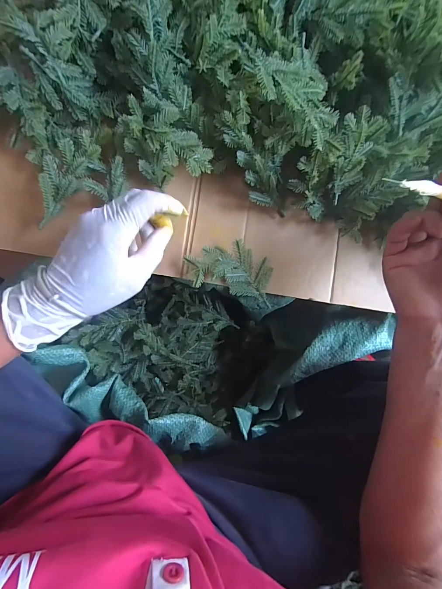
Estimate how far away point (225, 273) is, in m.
0.324
